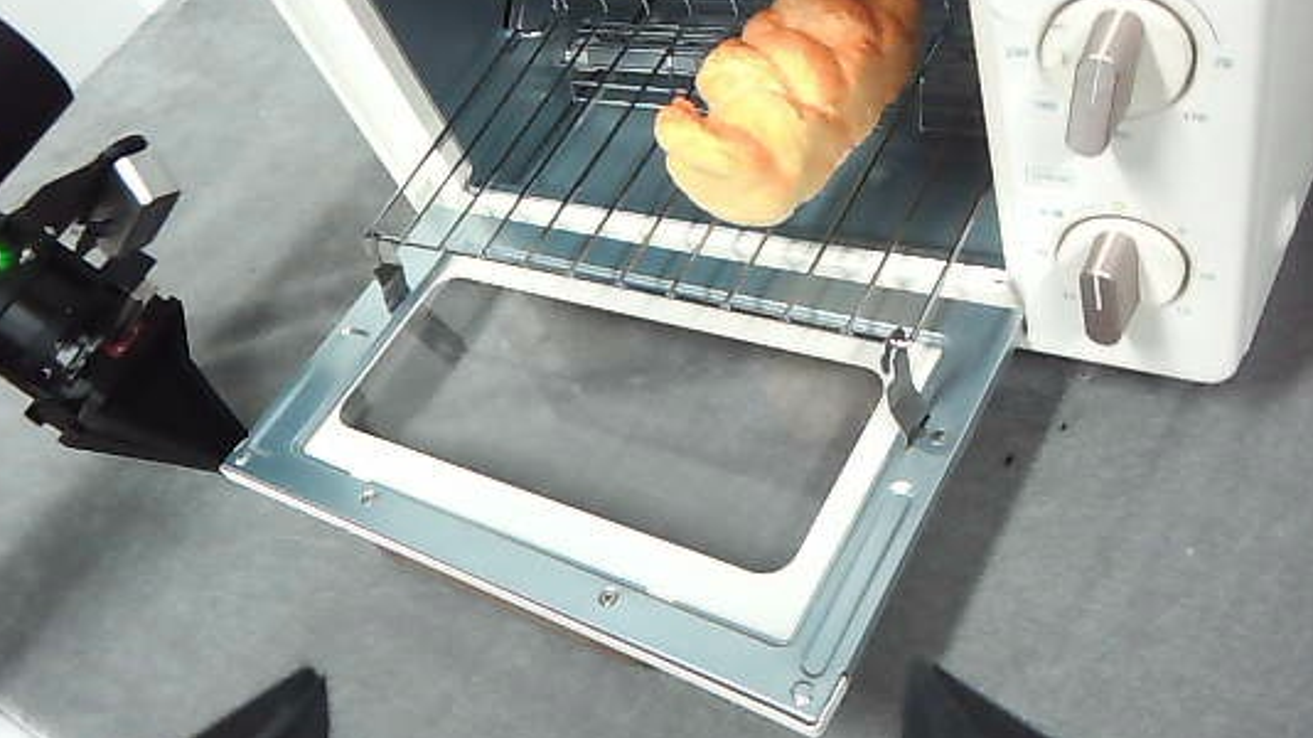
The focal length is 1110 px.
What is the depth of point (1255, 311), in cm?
33.6
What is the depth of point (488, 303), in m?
0.548
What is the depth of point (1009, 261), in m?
0.359
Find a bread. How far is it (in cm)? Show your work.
Position in the image: (795, 92)
Edge pixels: (744, 33), (862, 136)
Size in the image = √((862 - 744)² + (136 - 33)²) = 157 px
Physical size ≈ 5.4 cm
Distance = focal length × physical size / size in the image = 1110 × 5.4 / 157 = 38.2 cm
